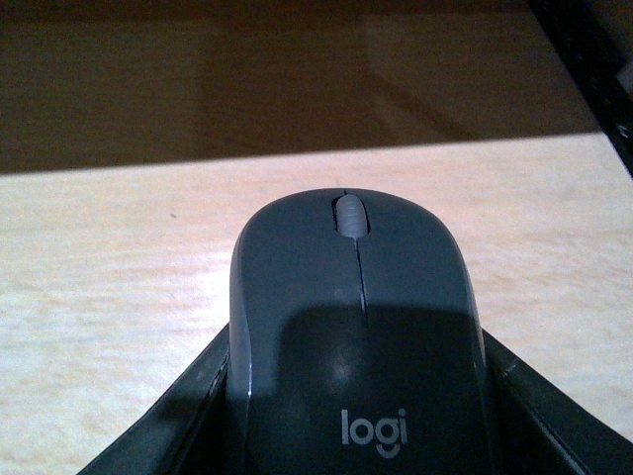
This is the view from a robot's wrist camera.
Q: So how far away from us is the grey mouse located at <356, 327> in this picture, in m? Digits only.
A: 0.08
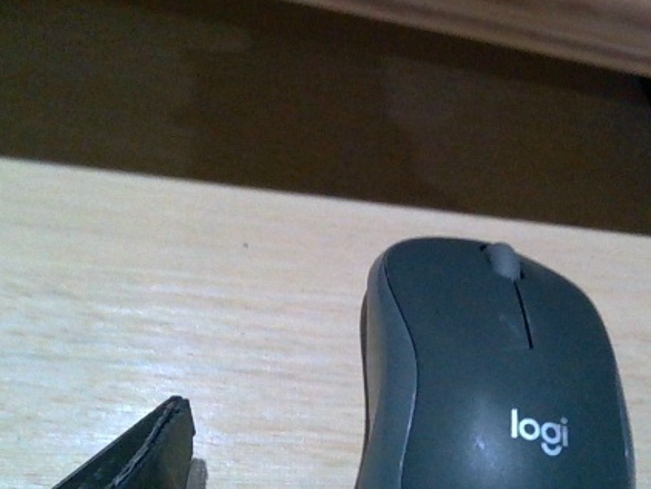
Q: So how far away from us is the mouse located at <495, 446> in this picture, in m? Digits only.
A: 0.11
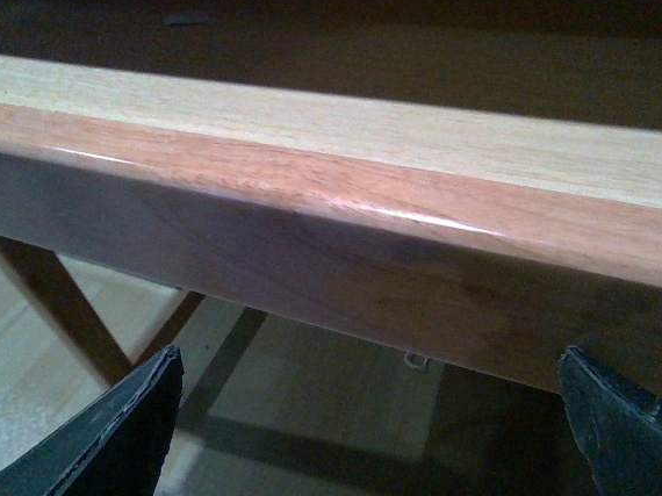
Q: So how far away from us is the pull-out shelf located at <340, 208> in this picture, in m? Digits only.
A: 0.10
